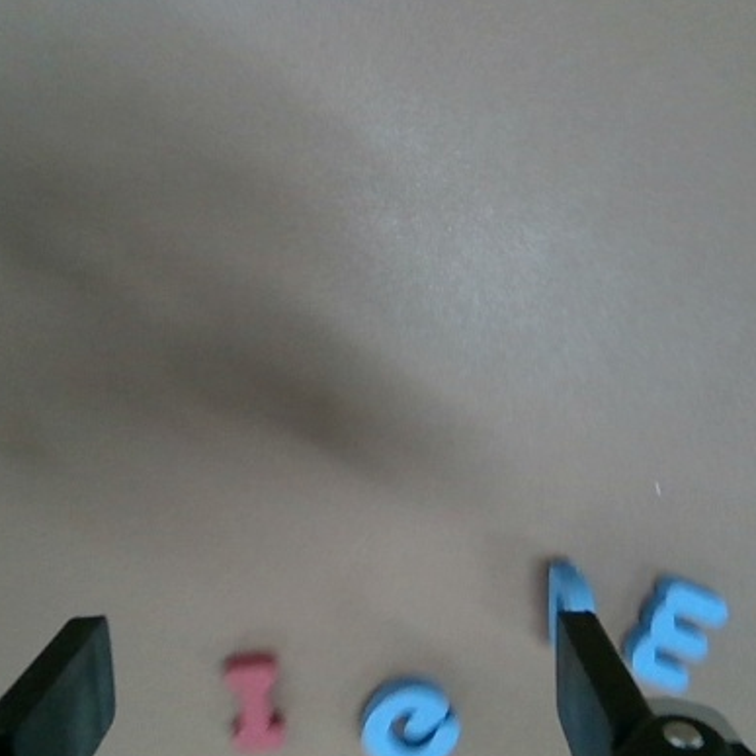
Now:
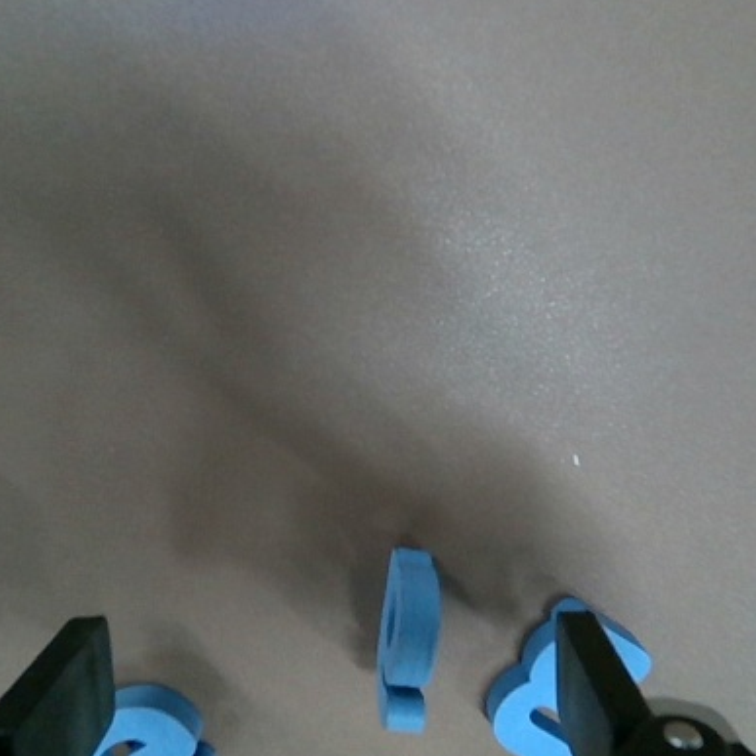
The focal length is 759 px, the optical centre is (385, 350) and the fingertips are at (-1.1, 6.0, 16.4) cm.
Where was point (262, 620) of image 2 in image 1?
[475, 623]
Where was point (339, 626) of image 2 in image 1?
[523, 619]
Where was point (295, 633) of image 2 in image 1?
[496, 627]
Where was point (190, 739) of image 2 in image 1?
[442, 705]
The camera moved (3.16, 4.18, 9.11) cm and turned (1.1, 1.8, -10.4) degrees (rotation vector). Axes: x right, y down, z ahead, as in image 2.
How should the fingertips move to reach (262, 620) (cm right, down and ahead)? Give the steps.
Match in image 1: (475, 623)
Lens distortion: small
With the camera's turn undone = (475, 623) rotated by (-1.1, -1.8, 10.4) degrees = (399, 649)
Parallax in x = 399 − 262 = 137 px
Pixels from centre = 399 − 385 = 14 px
Depth = (focal length × move right − pixels from centre × move ahead) ÷ parallax = (759 × 3.16 − 14 × 9.11) ÷ 137 = (2398.44 − 127.54) ÷ 137 = 2270.9 ÷ 137 = 16.6 cm
Right of the camera = (x − centre x) × depth ÷ focal length = (262 − 385) × 16.6 ÷ 759 = -2.7 cm
Down from the camera = (y − centre y) × depth ÷ focal length = (620 − 350) × 16.6 ÷ 759 = 5.9 cm
From the fingertips = (right, down, depth) − fingertips = (-2.7, 5.9, 16.6) − (-1.1, 6.0, 16.4) = (-1.6, -0.1, 0.2) cm
Between the fingers? yes
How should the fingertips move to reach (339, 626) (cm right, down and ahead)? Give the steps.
Match in image 1: (523, 619)
Lens distortion: small
With the camera's turn undone = (523, 619) rotated by (-1.1, -1.8, 10.4) degrees = (447, 653)
Parallax in x = 447 − 339 = 108 px
Pixels from centre = 447 − 385 = 62 px
Depth = (focal length × move right − pixels from centre × move ahead) ÷ parallax = (759 × 3.16 − 62 × 9.11) ÷ 108 = (2398.44 − 564.82) ÷ 108 = 1833.62 ÷ 108 = 17.0 cm
Right of the camera = (x − centre x) × depth ÷ focal length = (339 − 385) × 17.0 ÷ 759 = -1.0 cm
Down from the camera = (y − centre y) × depth ÷ focal length = (626 − 350) × 17.0 ÷ 759 = 6.2 cm
From the fingertips = (right, down, depth) − fingertips = (-1.0, 6.2, 17.0) − (-1.1, 6.0, 16.4) = (0.1, 0.2, 0.6) cm
Between the fingers? maybe
